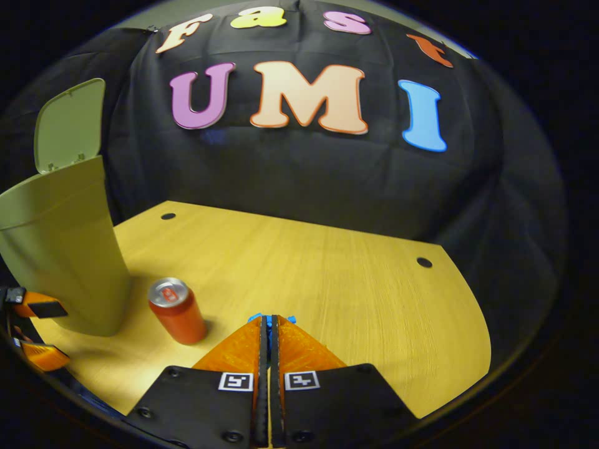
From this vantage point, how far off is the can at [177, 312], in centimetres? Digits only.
17
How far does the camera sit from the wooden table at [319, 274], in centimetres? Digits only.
43
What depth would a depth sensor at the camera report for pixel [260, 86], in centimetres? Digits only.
48
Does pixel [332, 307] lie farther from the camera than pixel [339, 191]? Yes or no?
no
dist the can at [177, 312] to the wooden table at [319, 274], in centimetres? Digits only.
31
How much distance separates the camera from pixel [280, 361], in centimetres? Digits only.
8
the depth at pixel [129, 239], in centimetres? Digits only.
45
